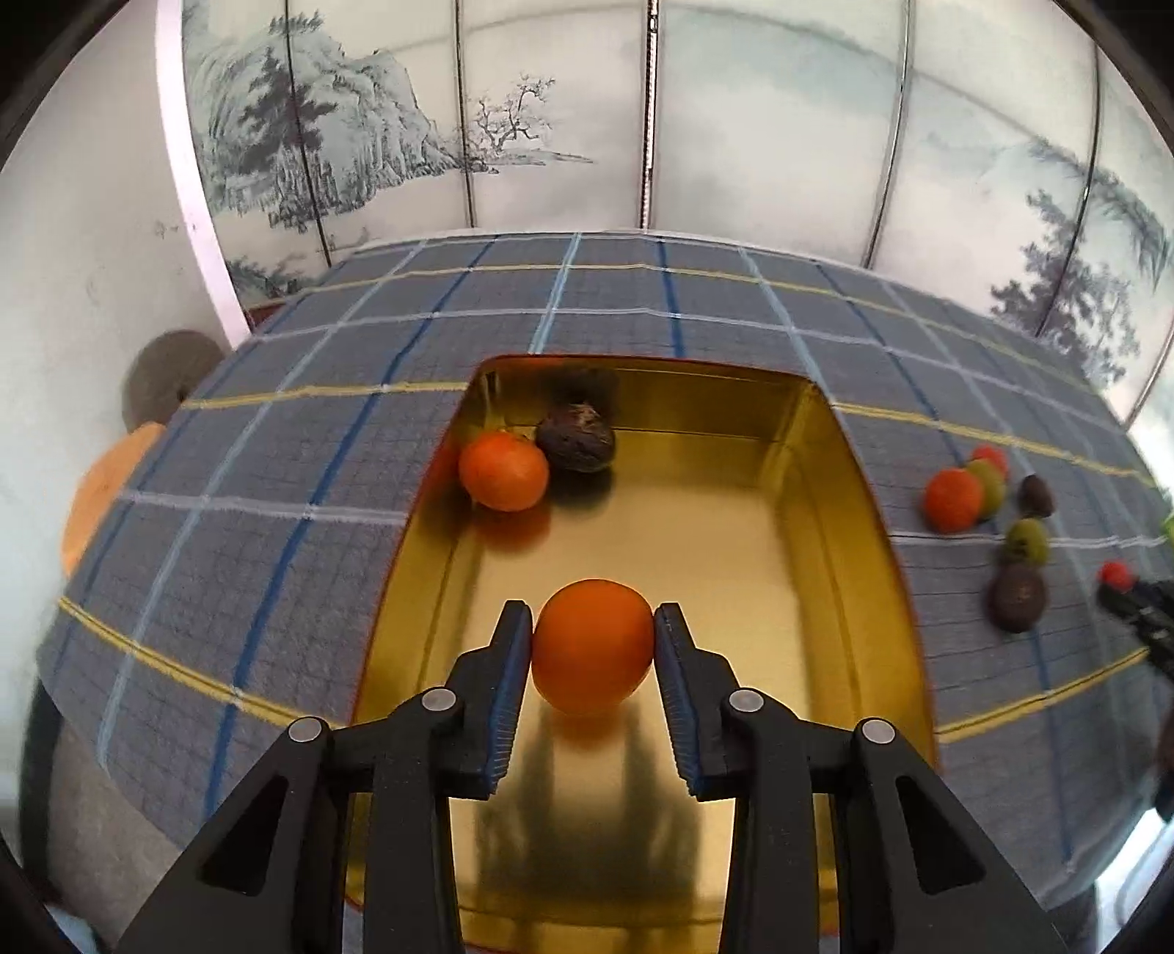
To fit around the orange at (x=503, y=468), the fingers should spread 3.9 centimeters.
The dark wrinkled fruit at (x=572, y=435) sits 20.8 centimeters from the camera.
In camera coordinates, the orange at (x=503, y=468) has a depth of 18.5 centimeters.
